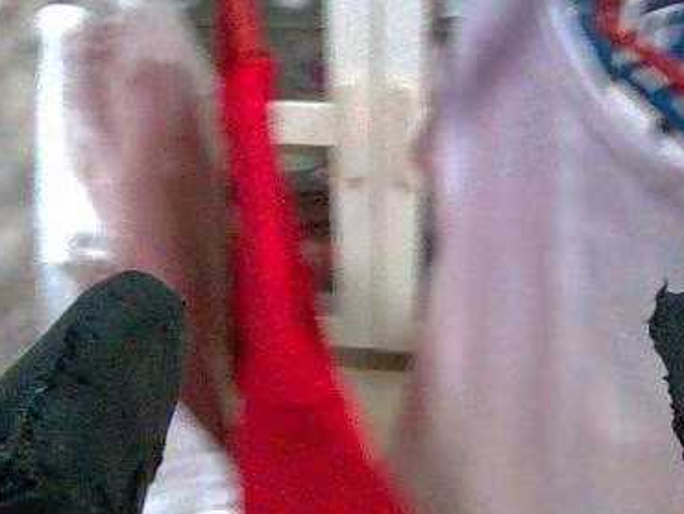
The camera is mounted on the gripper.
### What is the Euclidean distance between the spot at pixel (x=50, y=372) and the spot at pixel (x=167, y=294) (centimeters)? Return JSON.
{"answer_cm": 3}

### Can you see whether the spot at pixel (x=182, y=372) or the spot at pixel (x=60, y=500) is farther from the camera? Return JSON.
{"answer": "spot at pixel (x=182, y=372)"}

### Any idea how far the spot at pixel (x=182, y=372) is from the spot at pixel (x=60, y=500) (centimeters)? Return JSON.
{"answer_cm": 4}

